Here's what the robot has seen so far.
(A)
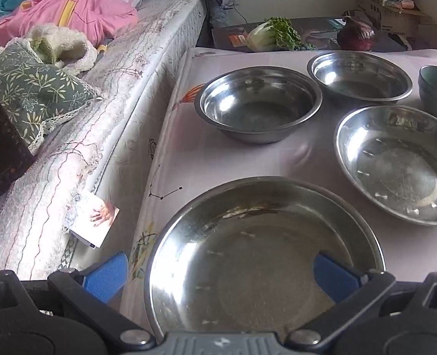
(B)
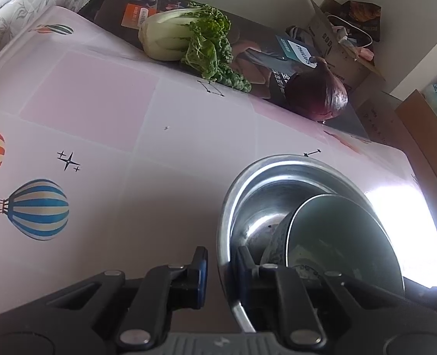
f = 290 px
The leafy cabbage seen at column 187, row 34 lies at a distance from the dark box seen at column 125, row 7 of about 205 millimeters.
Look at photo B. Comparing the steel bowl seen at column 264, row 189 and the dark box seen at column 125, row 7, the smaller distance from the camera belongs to the steel bowl.
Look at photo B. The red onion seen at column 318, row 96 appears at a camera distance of 392 millimeters.
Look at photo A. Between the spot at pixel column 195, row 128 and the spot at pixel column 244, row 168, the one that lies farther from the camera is the spot at pixel column 195, row 128.
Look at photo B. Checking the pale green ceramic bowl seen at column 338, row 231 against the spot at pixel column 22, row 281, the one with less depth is the spot at pixel column 22, row 281.
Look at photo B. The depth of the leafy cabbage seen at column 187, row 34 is 332 millimeters.
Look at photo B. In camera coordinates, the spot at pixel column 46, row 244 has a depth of 146 millimeters.
